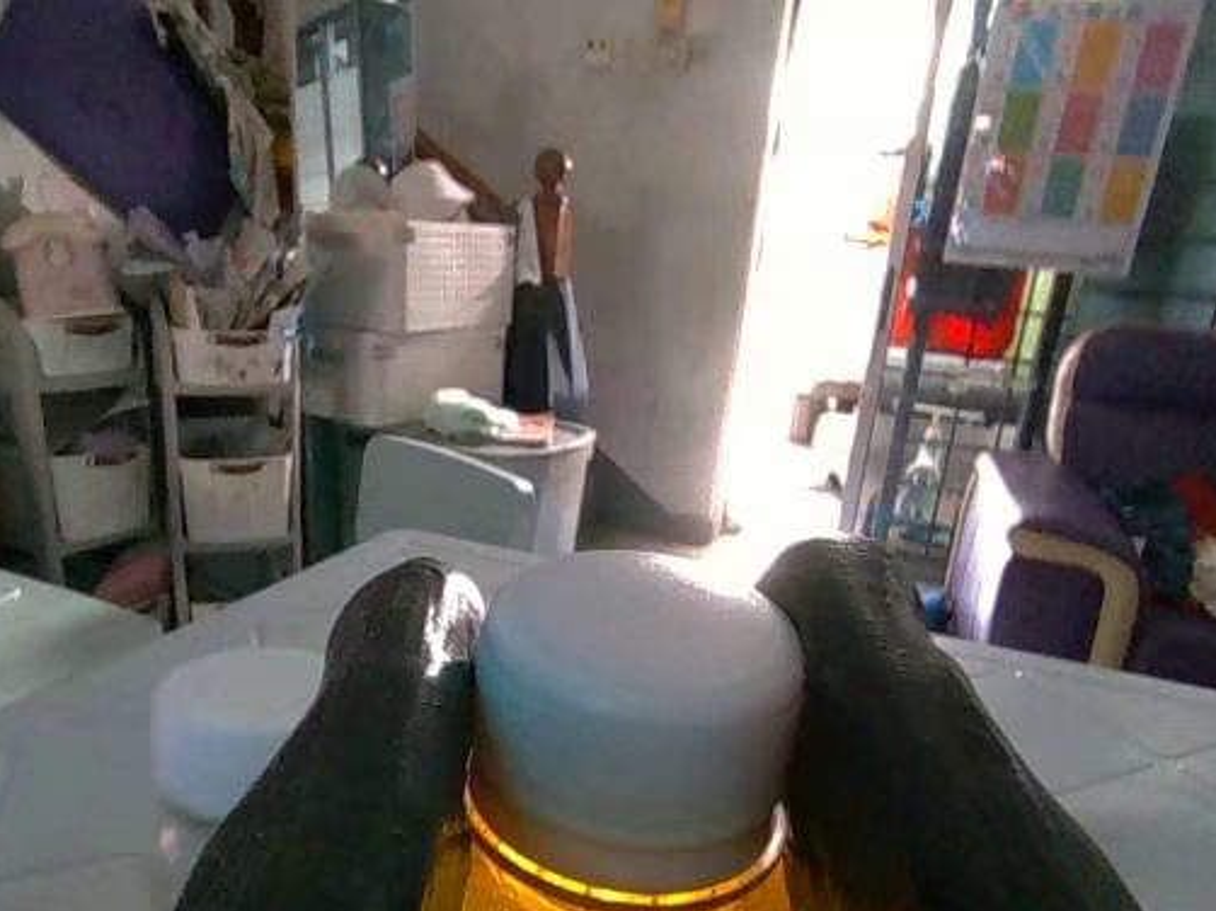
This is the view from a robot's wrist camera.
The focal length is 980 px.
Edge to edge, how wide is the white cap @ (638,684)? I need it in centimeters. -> 2.5 centimeters.
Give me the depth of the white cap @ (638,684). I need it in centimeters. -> 7.4 centimeters.
